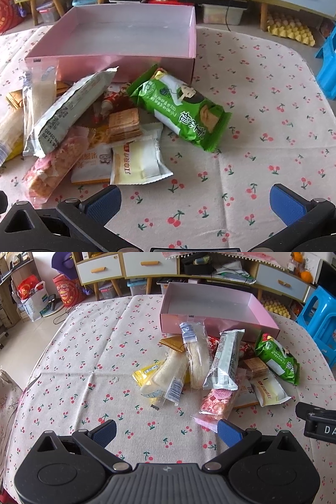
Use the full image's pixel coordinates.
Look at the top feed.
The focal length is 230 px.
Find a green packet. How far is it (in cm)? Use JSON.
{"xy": [182, 110], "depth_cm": 22.5}
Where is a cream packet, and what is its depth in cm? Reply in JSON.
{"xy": [138, 159], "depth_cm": 21.4}
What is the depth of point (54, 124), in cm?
18.2
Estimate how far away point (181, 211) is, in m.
0.204
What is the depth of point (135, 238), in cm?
18.2
